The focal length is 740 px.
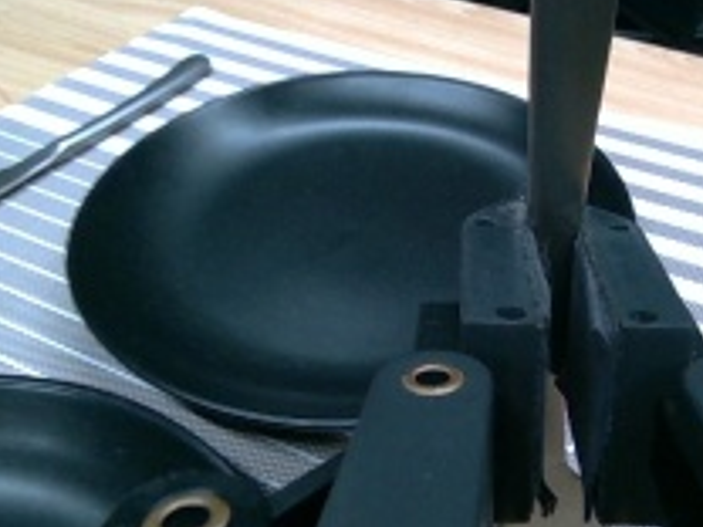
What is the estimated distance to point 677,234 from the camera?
0.302m

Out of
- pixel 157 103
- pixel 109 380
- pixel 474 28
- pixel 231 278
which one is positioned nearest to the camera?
pixel 109 380

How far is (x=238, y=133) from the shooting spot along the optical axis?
0.350 metres

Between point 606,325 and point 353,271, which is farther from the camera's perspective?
point 353,271

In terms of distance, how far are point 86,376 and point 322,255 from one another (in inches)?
3.65

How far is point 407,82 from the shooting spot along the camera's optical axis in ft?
1.185

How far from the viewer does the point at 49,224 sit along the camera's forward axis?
33.7 centimetres

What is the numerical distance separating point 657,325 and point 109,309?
221mm

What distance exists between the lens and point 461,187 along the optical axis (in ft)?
1.060

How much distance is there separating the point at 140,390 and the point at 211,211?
0.288ft

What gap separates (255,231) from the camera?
0.312 metres

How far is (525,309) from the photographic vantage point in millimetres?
78

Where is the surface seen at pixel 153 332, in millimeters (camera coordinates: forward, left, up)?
(260, 64, -23)

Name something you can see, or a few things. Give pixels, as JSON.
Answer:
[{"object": "metal utensil", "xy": [579, 25]}]

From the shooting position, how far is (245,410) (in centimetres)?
22.0

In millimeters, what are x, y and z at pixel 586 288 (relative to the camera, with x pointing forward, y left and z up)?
(85, -28, -3)

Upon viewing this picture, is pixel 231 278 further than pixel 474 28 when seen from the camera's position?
No

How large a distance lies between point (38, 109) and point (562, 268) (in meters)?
0.375
